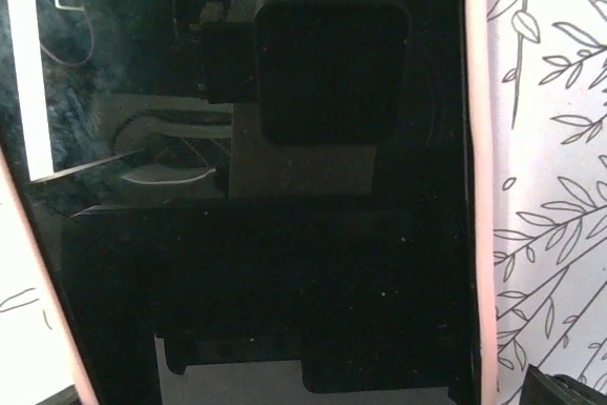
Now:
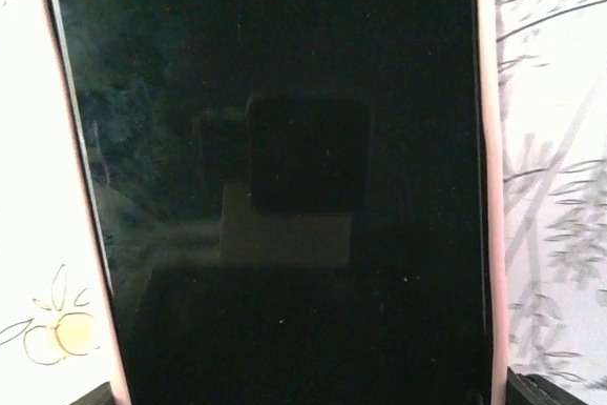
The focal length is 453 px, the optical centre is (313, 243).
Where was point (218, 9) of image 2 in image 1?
out of view
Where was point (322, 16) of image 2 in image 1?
out of view
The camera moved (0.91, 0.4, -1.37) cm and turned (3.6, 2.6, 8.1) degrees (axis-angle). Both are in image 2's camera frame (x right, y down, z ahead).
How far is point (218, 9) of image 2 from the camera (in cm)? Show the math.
Match in image 1: out of view, so can't triangulate
Estimated depth ~ 8.0 cm
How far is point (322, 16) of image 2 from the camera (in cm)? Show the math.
Match in image 1: out of view, so can't triangulate
Estimated depth ~ 7.7 cm
